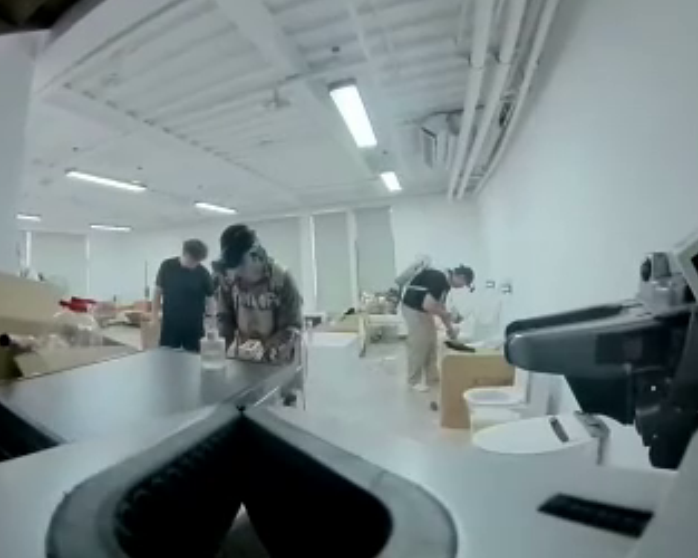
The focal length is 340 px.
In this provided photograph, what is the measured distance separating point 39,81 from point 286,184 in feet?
13.123

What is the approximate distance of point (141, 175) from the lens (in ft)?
12.638

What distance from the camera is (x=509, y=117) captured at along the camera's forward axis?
2.807m

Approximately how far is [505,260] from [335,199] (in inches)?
95.08

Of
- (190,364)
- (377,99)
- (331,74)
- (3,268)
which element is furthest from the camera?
(377,99)

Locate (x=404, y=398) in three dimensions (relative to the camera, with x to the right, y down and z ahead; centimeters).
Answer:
(62.1, 126.5, 363.9)

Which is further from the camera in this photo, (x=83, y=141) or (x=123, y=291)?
(x=123, y=291)

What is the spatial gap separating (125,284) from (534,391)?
5351mm

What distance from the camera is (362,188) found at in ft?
16.342

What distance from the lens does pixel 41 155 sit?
267.9 cm

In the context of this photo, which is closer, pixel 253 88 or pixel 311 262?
pixel 253 88

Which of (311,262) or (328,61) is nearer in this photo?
(328,61)

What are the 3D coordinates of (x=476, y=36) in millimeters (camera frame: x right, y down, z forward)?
(767, -1265, 1597)

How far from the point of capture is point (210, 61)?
6.531 ft

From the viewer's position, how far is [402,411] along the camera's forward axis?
10.914 ft

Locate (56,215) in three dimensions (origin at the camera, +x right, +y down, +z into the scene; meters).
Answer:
(-4.174, -0.871, 3.582)

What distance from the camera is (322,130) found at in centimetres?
353.1

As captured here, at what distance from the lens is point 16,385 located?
49.6cm

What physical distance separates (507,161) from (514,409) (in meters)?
2.452

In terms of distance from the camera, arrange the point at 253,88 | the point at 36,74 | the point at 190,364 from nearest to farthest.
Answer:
the point at 190,364, the point at 36,74, the point at 253,88

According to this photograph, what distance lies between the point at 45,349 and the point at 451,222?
493.0cm

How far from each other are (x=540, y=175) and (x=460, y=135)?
90.3 cm

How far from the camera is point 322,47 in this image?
207.7cm
